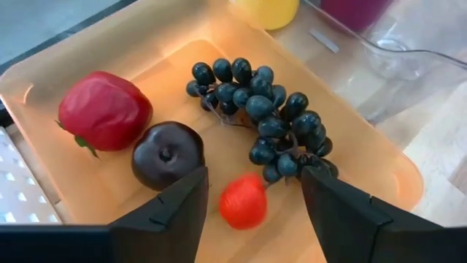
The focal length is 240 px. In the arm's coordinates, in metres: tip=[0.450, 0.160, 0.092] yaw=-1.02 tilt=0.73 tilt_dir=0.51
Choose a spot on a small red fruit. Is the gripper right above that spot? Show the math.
Small red fruit: at (243, 201)
Spot straight below the gripper: (247, 194)
Error right in the picture ≈ -0.003 m
Error up in the picture ≈ -0.005 m
Picture right, in the arm's axes = (cos(yaw), sin(yaw)) = (cos(-1.02), sin(-1.02)) = (0.523, -0.852)
Picture up, in the arm's axes = (-sin(yaw), cos(yaw)) = (0.852, 0.523)
Move = error right · picture right + error up · picture up = -0.003 · (0.523, -0.852) + (-0.005) · (0.852, 0.523) = (-0.006, 0.000) m
Goal = tip + move = (0.450, 0.160) + (-0.006, 0.000) = (0.444, 0.160) m
Length of the move = √((-0.006)² + 0.000²) = 0.006 m
Lined up (within 0.02 m)? 0.006 < 0.02, so yes
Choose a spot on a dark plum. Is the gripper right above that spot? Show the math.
Dark plum: at (167, 154)
Spot straight below the gripper: (247, 194)
Error right in the picture ≈ -0.058 m
Error up in the picture ≈ 0.026 m
Picture right, in the arm's axes = (cos(yaw), sin(yaw)) = (cos(-1.02), sin(-1.02)) = (0.523, -0.852)
Picture up, in the arm's axes = (-sin(yaw), cos(yaw)) = (0.852, 0.523)
Move = error right · picture right + error up · picture up = -0.058 · (0.523, -0.852) + 0.026 · (0.852, 0.523) = (-0.008, 0.063) m
Goal = tip + move = (0.450, 0.160) + (-0.008, 0.063) = (0.442, 0.223) m
Length of the move = √((-0.008)² + 0.063²) = 0.064 m
Lined up (within 0.02 m)? 0.064 ≥ 0.02, so no
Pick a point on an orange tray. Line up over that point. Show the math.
Orange tray: at (365, 157)
Spot straight below the gripper: (247, 194)
Error right in the picture ≈ 0.090 m
Error up in the picture ≈ 0.027 m
Picture right, in the arm's axes = (cos(yaw), sin(yaw)) = (cos(-1.02), sin(-1.02)) = (0.523, -0.852)
Picture up, in the arm's axes = (-sin(yaw), cos(yaw)) = (0.852, 0.523)
Move = error right · picture right + error up · picture up = 0.090 · (0.523, -0.852) + 0.027 · (0.852, 0.523) = (0.070, -0.063) m
Goal = tip + move = (0.450, 0.160) + (0.070, -0.063) = (0.520, 0.097) m
Length of the move = √(0.070² + (-0.063)²) = 0.094 m
Lined up before the move (within 0.02 m)? 0.094 ≥ 0.02, so no
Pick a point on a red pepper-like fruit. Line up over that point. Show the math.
Red pepper-like fruit: at (104, 109)
Spot straight below the gripper: (247, 194)
Error right in the picture ≈ -0.105 m
Error up in the picture ≈ 0.058 m
Picture right, in the arm's axes = (cos(yaw), sin(yaw)) = (cos(-1.02), sin(-1.02)) = (0.523, -0.852)
Picture up, in the arm's axes = (-sin(yaw), cos(yaw)) = (0.852, 0.523)
Move = error right · picture right + error up · picture up = -0.105 · (0.523, -0.852) + 0.058 · (0.852, 0.523) = (-0.005, 0.120) m
Goal = tip + move = (0.450, 0.160) + (-0.005, 0.120) = (0.445, 0.280) m
Length of the move = √((-0.005)² + 0.120²) = 0.120 m
Lined up before the move (within 0.02 m)? 0.120 ≥ 0.02, so no
